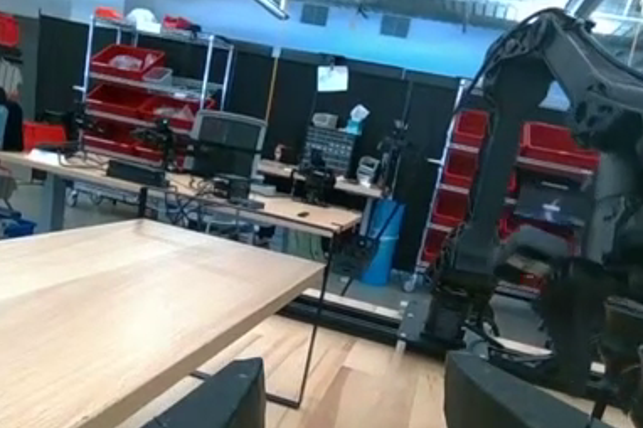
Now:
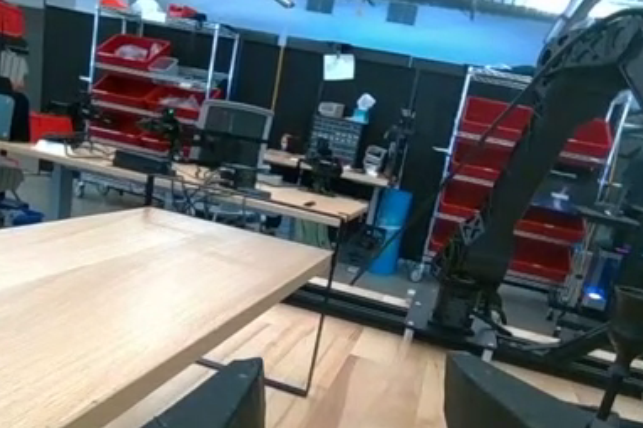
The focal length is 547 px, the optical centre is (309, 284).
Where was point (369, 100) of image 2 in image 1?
[362, 111]
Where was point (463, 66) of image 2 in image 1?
[456, 78]
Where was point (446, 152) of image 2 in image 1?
[439, 163]
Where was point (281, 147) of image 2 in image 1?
[275, 157]
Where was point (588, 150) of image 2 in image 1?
[580, 162]
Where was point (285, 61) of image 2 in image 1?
[279, 72]
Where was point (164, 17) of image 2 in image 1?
[158, 28]
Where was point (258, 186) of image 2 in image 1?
[251, 196]
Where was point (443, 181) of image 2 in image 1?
[436, 192]
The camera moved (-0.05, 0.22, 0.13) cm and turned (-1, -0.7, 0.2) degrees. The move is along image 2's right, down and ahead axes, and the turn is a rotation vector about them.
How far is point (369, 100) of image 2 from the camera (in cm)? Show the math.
Same point in image 1: (362, 111)
Lens distortion: small
With the camera's turn undone = (362, 111) rotated by (1, 0.7, -0.2) degrees = (368, 100)
Disparity in x = 368 - 369 = -1 px, too small to triangulate
Estimated depth ≈ 455.5 cm
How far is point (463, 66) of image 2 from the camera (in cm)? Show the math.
Same point in image 1: (456, 78)
Lens distortion: small
With the camera's turn undone = (456, 78) rotated by (1, 0.7, -0.2) degrees = (463, 66)
Disparity in x = 463 - 463 = 0 px, too small to triangulate
Estimated depth ≈ 426.5 cm
